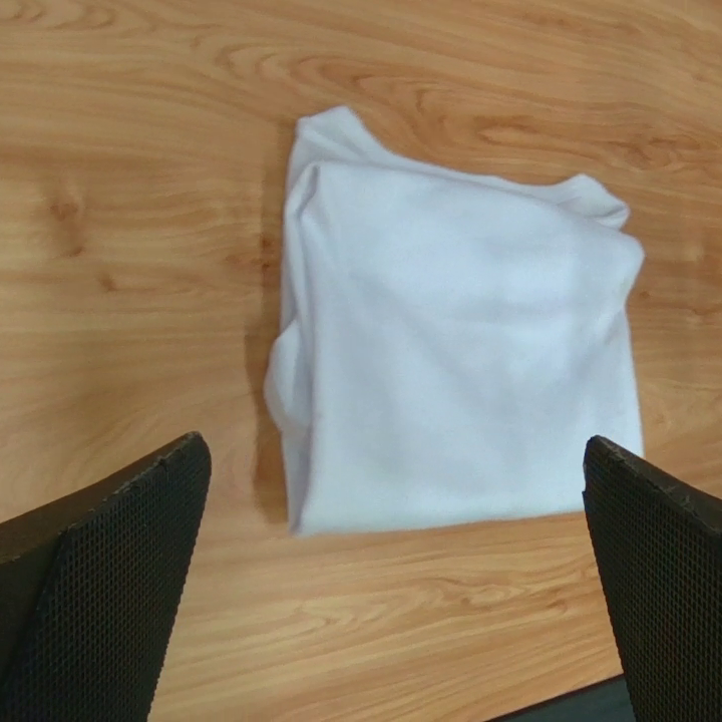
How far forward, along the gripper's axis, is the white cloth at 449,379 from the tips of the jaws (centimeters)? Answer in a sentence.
Moving straight along its axis, the tool tip reaches the level of the white cloth at 449,379 after 13.3 centimeters.
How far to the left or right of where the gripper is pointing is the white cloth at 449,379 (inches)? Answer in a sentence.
The lateral shift required before the jaws line up with the white cloth at 449,379 is 1.0 inches to the right.
